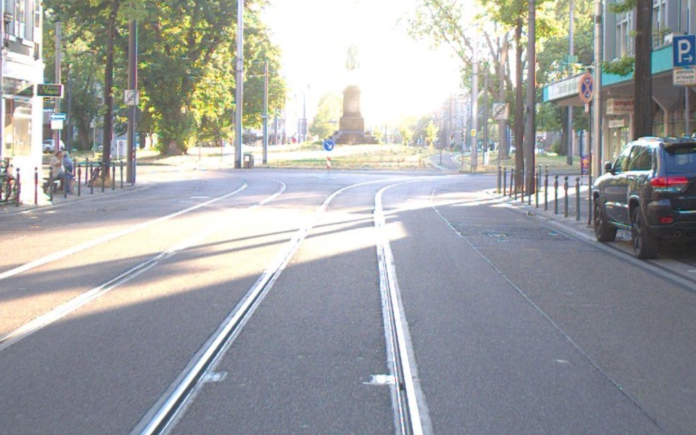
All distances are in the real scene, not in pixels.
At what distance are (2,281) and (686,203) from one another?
9497 mm

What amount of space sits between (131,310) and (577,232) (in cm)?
1280

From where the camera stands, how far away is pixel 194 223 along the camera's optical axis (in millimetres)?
22123

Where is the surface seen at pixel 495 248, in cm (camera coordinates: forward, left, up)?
(1745, -232, -46)

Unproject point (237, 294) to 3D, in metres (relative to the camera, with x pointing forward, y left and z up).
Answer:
(11.77, 1.16, -0.77)

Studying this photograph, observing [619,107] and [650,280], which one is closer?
[650,280]

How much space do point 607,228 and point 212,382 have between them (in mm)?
13449

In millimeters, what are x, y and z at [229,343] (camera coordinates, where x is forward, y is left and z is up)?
(9253, 969, -982)

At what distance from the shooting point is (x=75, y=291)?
11927 millimetres

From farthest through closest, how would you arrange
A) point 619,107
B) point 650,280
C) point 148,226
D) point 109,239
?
point 619,107, point 148,226, point 109,239, point 650,280

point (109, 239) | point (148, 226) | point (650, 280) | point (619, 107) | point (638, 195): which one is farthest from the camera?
point (619, 107)

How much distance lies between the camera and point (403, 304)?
439 inches

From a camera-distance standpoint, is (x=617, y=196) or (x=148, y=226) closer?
(x=617, y=196)

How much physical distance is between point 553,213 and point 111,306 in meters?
18.3

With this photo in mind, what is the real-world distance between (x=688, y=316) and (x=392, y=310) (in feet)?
9.34

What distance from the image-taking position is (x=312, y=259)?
15460 mm

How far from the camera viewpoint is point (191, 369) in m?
7.95

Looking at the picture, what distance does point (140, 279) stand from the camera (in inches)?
512

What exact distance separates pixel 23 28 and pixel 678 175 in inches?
1289

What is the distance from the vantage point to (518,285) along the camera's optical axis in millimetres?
12726

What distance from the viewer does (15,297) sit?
11.5 m

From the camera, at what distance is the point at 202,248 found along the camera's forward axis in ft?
55.6
